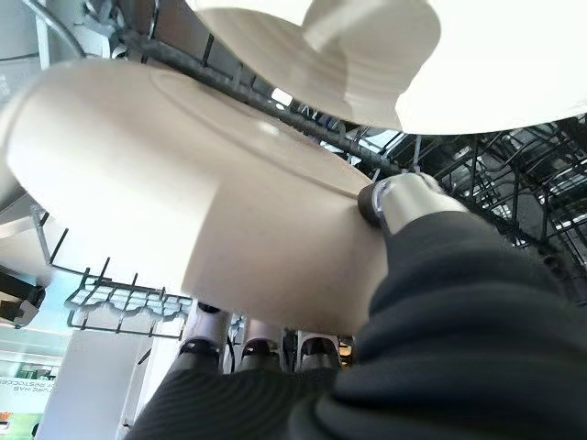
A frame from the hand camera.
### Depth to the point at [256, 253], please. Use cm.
8.8 cm

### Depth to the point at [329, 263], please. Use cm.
9.3 cm

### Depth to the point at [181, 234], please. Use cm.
8.3 cm

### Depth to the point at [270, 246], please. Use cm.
8.9 cm

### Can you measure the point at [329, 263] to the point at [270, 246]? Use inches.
0.8 in

